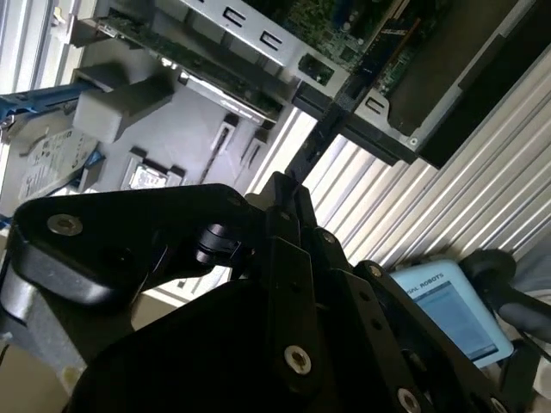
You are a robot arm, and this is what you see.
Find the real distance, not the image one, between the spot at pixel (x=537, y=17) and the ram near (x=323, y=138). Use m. Roughly 0.138 metres.
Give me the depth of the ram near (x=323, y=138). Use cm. Depth: 15.0 centimetres.
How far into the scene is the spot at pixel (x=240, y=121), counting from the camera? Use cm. I'd estimate 36.4 centimetres.
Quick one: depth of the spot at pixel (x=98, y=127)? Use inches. That's 9.1 inches.
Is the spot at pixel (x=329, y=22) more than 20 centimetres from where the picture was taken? yes
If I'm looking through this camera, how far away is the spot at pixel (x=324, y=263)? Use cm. 10.7 centimetres, roughly.
